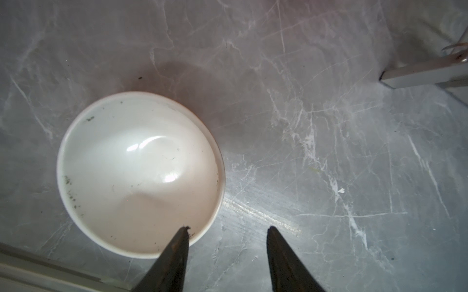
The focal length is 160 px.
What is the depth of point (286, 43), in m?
0.159
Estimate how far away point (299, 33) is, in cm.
15.8
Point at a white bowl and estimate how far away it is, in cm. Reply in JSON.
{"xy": [139, 172], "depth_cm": 16.5}
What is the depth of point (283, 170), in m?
0.180
